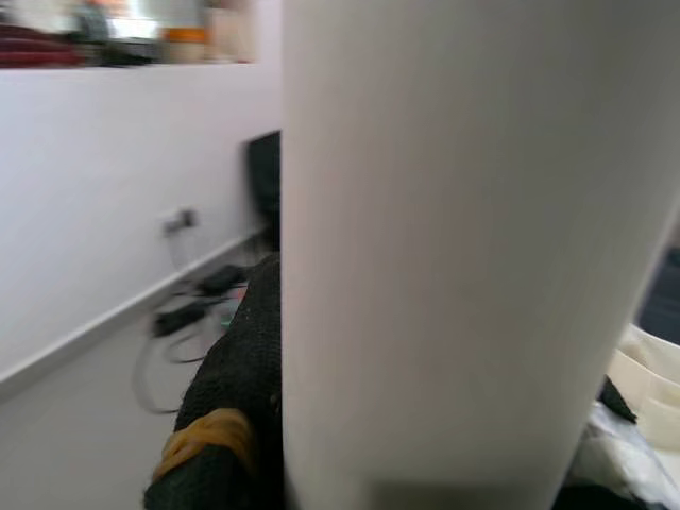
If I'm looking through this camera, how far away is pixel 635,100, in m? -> 0.046
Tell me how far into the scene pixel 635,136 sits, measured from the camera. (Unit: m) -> 0.047
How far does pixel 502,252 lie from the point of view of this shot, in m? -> 0.050
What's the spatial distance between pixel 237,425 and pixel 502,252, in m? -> 0.048
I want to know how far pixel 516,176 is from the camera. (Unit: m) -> 0.048
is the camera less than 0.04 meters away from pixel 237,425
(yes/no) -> No
